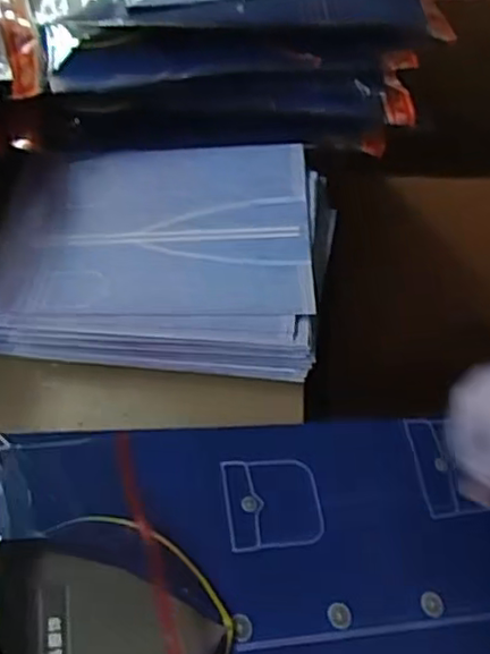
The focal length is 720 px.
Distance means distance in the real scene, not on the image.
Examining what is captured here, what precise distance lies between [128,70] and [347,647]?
1.797 feet

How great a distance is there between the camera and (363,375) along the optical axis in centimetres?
121.4

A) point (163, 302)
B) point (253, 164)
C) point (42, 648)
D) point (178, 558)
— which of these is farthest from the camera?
point (253, 164)

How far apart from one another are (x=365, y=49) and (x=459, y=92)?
0.47 meters

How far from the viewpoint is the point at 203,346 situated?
22.85 inches

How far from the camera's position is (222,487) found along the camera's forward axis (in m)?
0.52

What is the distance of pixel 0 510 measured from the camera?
457 mm

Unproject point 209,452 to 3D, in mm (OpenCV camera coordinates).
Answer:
(-26, 92, 530)

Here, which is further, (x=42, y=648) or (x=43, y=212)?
(x=43, y=212)

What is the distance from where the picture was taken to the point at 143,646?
0.45m

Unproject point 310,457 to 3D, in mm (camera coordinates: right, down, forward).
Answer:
(49, 98, 547)

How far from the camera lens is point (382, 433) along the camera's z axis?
57.1 centimetres

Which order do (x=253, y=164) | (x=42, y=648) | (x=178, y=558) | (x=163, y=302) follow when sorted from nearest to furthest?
(x=42, y=648) → (x=178, y=558) → (x=163, y=302) → (x=253, y=164)

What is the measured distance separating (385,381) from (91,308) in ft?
2.33

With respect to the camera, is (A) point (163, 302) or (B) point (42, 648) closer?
(B) point (42, 648)

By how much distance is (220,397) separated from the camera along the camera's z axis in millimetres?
596

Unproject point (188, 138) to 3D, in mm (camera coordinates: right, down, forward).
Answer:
(-59, -198, 756)

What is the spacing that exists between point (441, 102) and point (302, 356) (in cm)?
72.3

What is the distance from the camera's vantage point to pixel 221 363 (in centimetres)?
58.4

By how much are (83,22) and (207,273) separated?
28.0 cm

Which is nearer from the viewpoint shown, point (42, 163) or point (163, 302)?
point (163, 302)

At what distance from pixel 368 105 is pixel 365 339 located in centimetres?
53.6

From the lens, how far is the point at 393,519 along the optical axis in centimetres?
54.0
